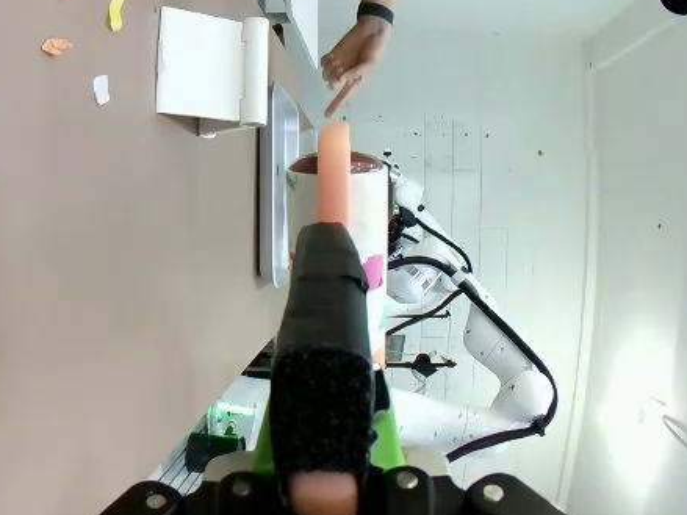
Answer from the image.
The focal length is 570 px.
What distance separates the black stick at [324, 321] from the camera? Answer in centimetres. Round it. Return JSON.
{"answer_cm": 11}

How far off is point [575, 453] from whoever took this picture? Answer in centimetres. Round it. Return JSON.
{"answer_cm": 376}

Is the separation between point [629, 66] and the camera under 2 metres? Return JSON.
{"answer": false}

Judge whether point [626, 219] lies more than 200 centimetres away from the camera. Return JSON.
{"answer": true}

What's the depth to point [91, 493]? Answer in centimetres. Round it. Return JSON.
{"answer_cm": 37}

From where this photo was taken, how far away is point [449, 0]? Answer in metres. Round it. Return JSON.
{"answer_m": 3.64}

